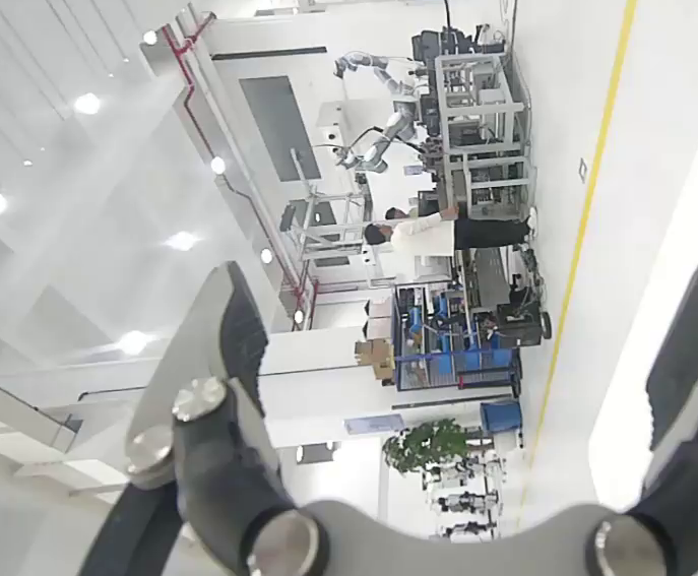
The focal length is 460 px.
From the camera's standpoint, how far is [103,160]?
4975 mm

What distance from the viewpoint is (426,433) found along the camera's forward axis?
587.5 centimetres

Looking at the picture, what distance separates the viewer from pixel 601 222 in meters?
2.33

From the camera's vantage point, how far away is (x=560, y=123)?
2834 mm

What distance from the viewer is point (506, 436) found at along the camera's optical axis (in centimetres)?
562.4

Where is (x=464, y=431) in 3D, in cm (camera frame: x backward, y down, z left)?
(-572.6, 176.7, -150.8)

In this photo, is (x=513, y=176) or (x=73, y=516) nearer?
(x=513, y=176)

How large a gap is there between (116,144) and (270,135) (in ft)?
7.03

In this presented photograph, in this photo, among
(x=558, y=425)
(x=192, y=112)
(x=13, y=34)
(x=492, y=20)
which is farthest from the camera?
(x=192, y=112)

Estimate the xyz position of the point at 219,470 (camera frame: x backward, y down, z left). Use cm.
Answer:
(-8.0, 2.7, 1.8)

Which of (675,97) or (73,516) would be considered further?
(73,516)

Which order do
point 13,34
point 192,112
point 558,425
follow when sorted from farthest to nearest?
point 192,112, point 558,425, point 13,34

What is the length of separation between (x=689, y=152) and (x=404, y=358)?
4.31m

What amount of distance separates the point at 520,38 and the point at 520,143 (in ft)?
3.32

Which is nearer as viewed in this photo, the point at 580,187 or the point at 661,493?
the point at 661,493

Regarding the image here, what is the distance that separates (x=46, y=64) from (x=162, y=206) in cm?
247.6

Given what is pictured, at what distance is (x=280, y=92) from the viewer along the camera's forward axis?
6.38 metres

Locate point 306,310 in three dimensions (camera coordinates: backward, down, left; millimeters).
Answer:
(-7356, 282, 527)

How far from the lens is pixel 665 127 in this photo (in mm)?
1478

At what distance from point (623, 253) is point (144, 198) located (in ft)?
17.48

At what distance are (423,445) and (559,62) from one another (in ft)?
15.65

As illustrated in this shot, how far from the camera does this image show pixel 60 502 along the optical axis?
5405mm

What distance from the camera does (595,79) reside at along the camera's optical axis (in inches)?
83.20
